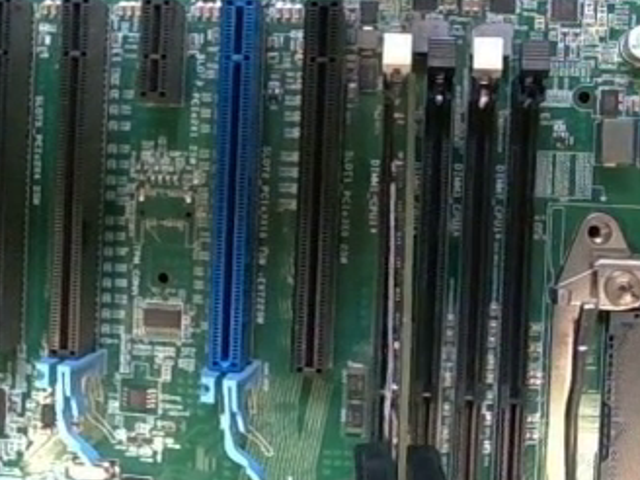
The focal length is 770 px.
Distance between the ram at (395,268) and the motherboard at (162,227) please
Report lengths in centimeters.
Around 6.0 cm.

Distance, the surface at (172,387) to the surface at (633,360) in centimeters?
Straight line: 11.4 cm.

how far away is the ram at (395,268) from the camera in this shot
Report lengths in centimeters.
Roughly 18.9 cm from the viewpoint.

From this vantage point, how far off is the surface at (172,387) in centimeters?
Looks like 20.1 cm.

